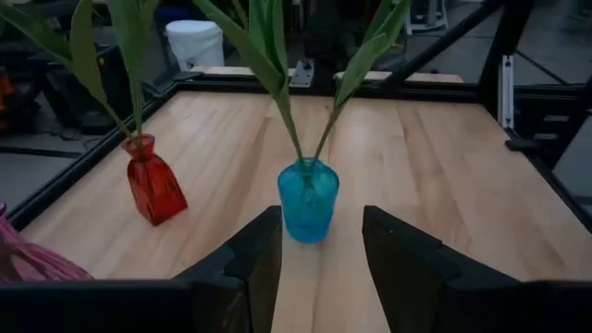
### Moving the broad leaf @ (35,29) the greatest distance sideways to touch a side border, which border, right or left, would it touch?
right

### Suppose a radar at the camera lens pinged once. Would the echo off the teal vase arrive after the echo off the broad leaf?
yes

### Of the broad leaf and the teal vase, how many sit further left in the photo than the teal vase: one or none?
one

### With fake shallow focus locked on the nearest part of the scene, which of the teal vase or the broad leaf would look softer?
the teal vase

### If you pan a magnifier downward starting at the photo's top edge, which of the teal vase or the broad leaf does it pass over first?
the broad leaf

